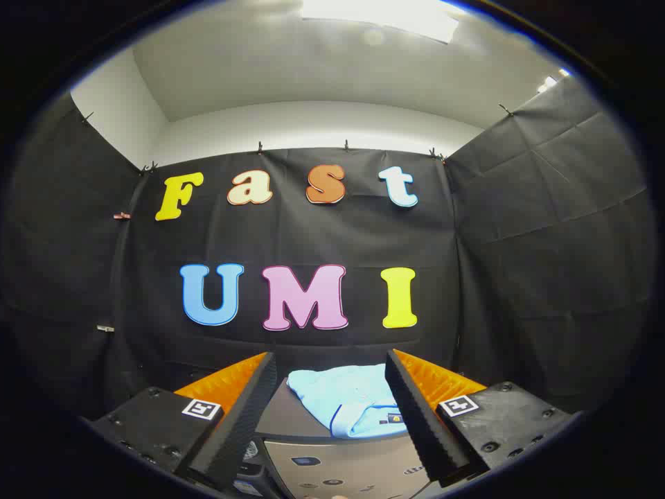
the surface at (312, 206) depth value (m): 1.070
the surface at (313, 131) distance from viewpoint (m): 1.790
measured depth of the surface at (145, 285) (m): 0.843
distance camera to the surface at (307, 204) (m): 1.073
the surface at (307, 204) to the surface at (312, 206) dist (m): 0.033
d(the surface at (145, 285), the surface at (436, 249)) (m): 1.471
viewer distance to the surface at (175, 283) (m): 0.870
